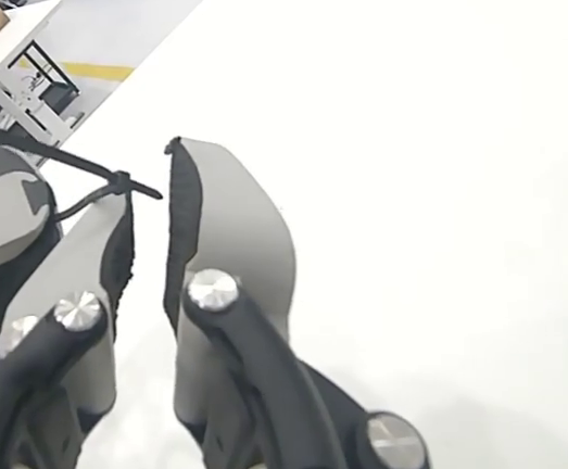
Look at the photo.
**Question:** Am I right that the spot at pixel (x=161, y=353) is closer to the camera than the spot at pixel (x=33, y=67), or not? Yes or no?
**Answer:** Yes.

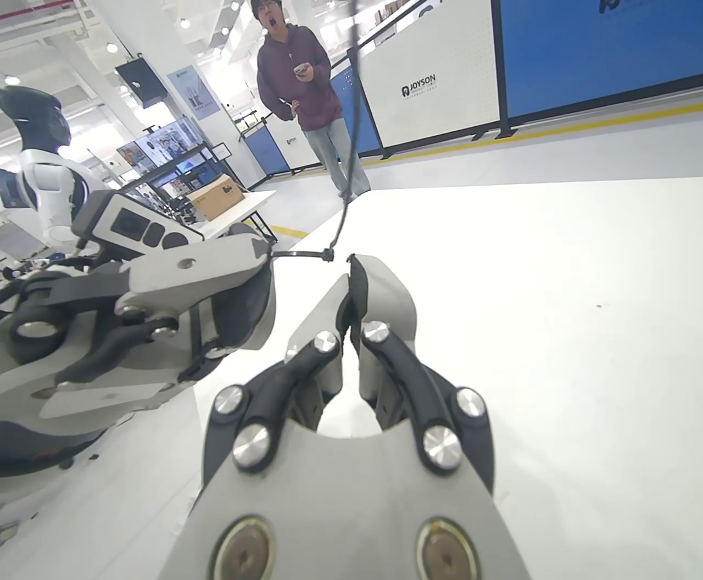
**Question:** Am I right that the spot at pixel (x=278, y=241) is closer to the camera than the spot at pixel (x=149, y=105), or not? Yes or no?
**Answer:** Yes.

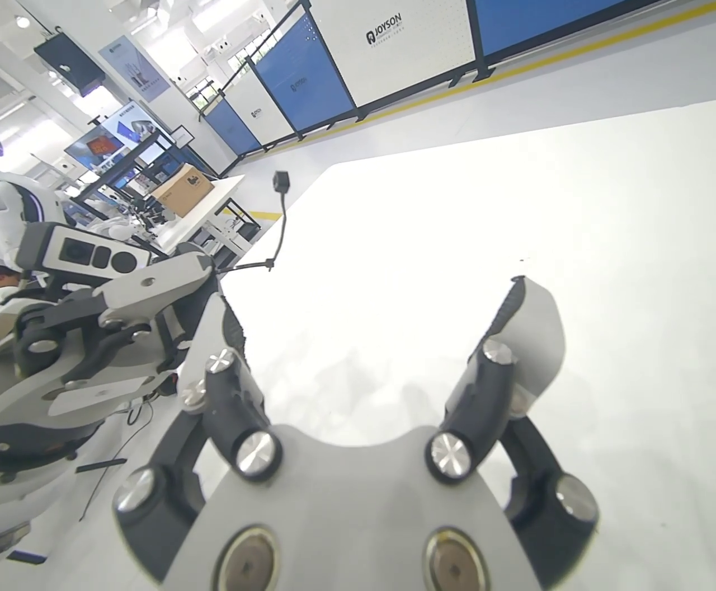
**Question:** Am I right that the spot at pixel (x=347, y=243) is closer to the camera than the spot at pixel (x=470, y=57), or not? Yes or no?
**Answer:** Yes.

